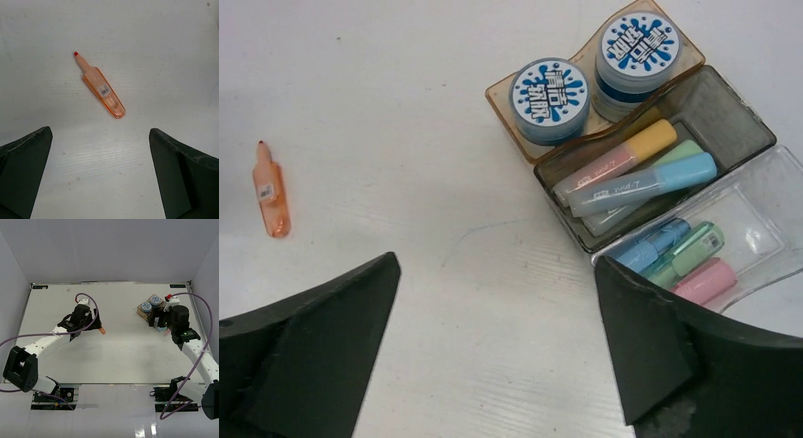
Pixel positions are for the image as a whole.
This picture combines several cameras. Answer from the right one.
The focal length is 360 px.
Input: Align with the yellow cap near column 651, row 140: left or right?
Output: right
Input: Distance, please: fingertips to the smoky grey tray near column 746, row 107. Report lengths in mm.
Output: roughly 237 mm
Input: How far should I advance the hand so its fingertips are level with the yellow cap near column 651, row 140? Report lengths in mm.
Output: roughly 173 mm
